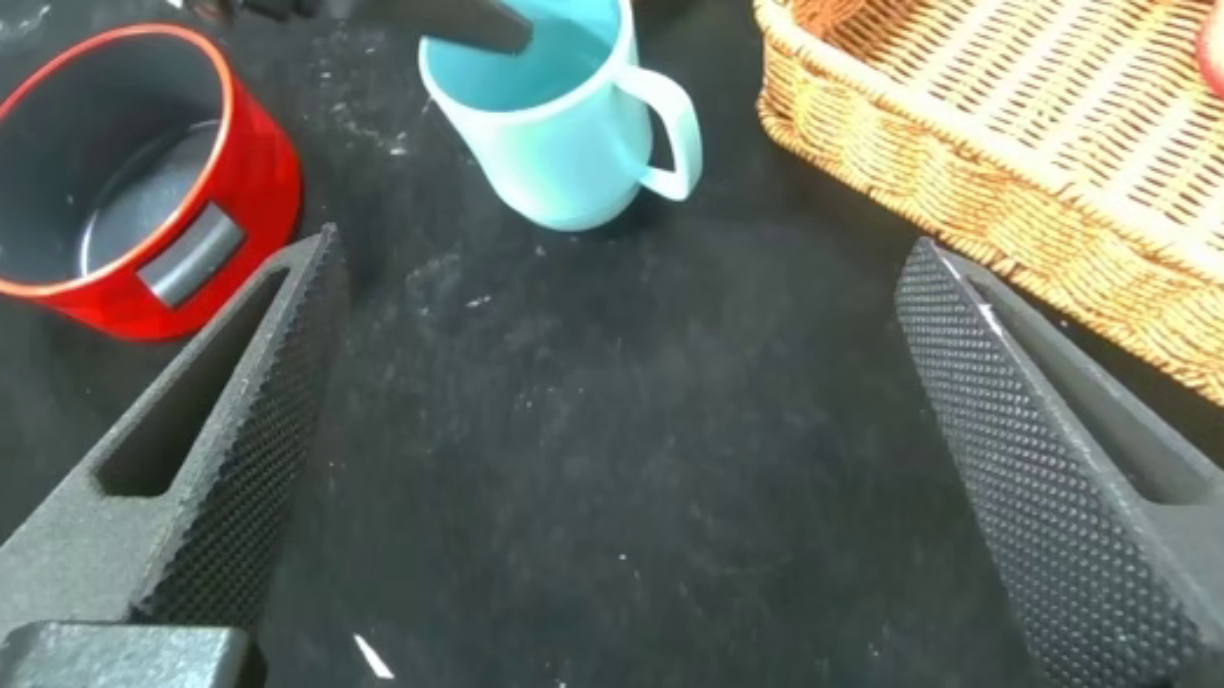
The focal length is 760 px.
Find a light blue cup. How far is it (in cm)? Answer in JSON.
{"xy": [562, 181], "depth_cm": 29.4}
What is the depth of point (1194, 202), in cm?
28.2
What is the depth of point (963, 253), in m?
0.311
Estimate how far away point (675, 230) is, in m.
0.334
